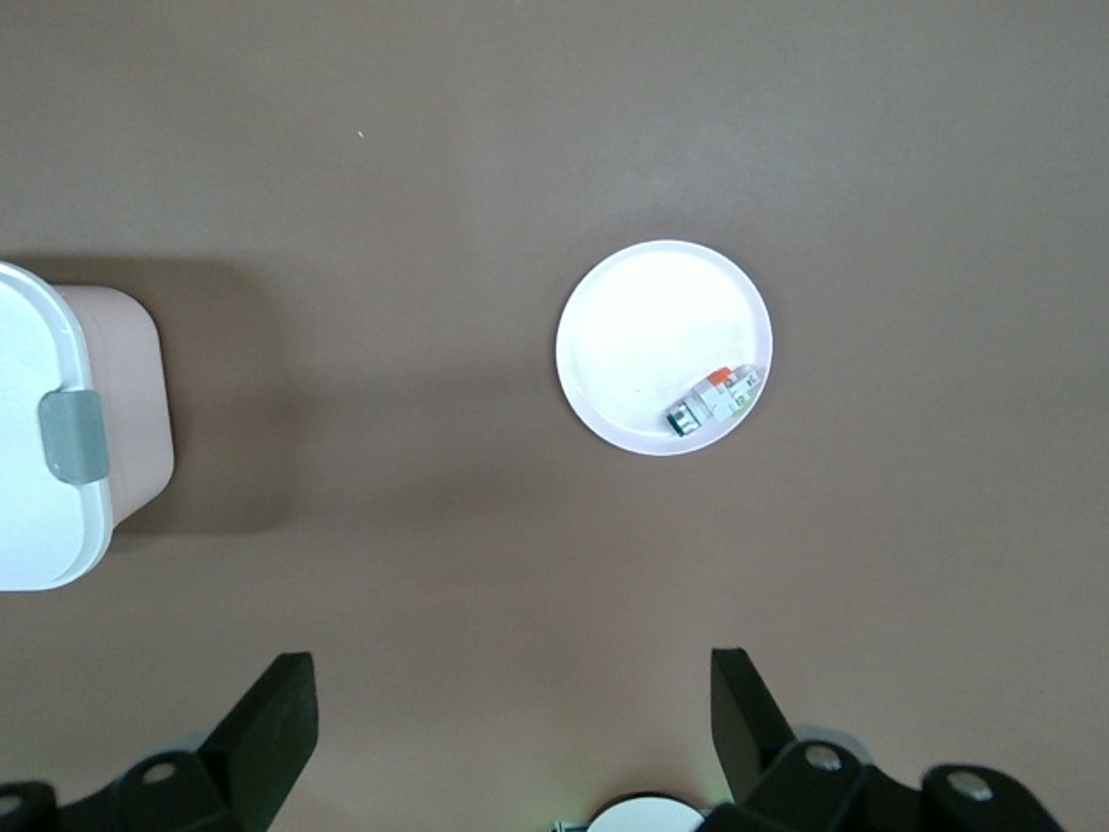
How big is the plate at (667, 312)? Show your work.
Actual span ≈ 18.5 cm
Edges: (664, 240), (664, 455)
Apparent span = 455 - 240 = 215 px
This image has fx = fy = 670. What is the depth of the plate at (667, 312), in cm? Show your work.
Distance from the camera = focal length * actual span / apparent span = 670 * 18.5 / 215 = 57.7 cm
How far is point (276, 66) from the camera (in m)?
0.54
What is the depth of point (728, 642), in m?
0.65
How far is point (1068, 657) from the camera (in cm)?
65.3
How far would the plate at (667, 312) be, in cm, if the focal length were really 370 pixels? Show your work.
Distance from the camera = focal length * actual span / apparent span = 370 * 18.5 / 215 = 31.8 cm
